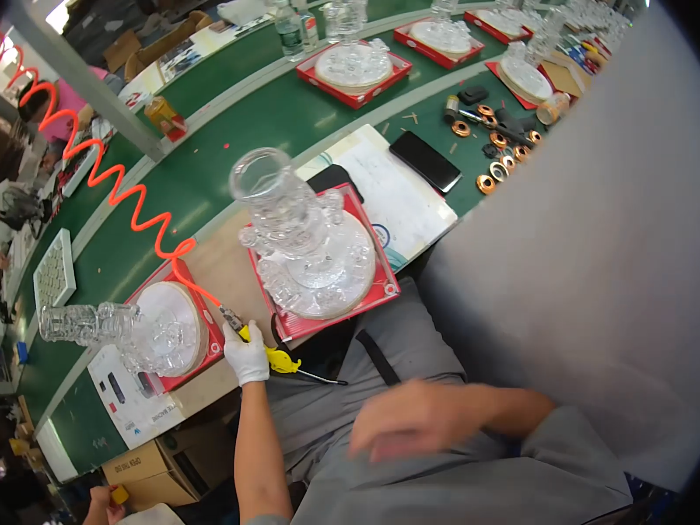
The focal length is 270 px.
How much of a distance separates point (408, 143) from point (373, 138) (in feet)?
0.268

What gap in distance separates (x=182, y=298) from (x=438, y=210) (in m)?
0.572

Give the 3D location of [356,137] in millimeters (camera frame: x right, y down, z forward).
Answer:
(17, -286, 575)

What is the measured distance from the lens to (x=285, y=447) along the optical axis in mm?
412

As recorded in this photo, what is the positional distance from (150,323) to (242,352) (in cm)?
23.6

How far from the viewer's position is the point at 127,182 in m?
0.593

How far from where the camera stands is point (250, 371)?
1.462ft

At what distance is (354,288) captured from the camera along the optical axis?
1.555 ft

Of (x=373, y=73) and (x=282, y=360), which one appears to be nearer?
(x=282, y=360)

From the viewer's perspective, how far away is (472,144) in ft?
1.906

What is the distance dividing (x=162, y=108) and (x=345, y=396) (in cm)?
79.9

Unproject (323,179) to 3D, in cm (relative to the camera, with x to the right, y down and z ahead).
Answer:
(-5.8, -18.3, 57.5)

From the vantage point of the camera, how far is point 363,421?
0.210m

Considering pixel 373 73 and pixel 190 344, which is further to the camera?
pixel 373 73

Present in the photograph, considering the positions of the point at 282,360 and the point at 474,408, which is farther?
the point at 282,360

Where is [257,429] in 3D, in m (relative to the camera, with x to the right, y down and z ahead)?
(-0.148, 0.276, 0.362)

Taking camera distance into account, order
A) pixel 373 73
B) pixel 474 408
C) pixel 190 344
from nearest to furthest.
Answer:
pixel 474 408, pixel 190 344, pixel 373 73

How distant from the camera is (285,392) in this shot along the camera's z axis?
0.546 metres

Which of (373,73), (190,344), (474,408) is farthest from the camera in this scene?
(373,73)

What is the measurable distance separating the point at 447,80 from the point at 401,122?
26.1 cm

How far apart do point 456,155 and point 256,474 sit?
2.433 ft

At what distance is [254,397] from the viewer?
1.360ft

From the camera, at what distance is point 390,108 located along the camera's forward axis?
1.964ft
